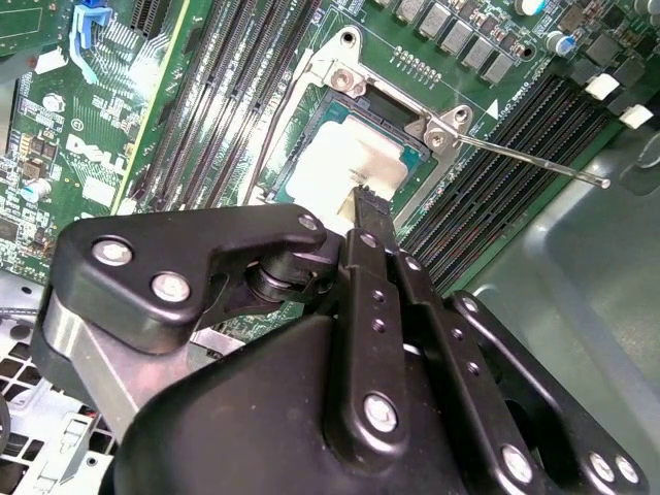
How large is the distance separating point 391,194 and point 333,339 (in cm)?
11.1

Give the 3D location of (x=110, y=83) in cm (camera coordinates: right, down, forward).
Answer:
(-8.8, -6.6, 16.4)

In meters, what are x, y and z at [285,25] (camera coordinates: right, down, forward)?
(-0.016, -0.082, 0.151)

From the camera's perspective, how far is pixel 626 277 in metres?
0.149

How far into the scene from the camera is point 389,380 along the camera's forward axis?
0.071 metres

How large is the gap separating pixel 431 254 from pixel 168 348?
0.518ft

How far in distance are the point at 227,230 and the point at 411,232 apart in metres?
0.125

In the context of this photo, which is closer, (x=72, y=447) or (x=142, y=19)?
(x=142, y=19)

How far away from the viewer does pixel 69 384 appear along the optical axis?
0.077 meters

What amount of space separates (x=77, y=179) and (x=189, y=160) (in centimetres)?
5.6

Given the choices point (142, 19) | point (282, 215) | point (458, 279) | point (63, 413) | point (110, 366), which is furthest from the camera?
point (63, 413)

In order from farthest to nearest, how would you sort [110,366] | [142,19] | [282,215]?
1. [142,19]
2. [282,215]
3. [110,366]

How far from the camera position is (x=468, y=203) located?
18.7 cm

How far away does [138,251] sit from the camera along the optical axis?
0.244ft

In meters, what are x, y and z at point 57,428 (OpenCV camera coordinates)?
(-0.156, 0.105, 0.232)

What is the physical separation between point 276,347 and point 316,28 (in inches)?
4.98

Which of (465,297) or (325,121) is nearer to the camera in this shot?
(465,297)

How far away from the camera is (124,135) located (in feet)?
0.578

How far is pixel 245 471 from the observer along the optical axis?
2.07 inches

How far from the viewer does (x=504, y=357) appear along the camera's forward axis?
4.17 inches

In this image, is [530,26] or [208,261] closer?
[208,261]

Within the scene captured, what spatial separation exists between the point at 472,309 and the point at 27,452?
24.5 centimetres

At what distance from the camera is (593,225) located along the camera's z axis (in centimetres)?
17.2
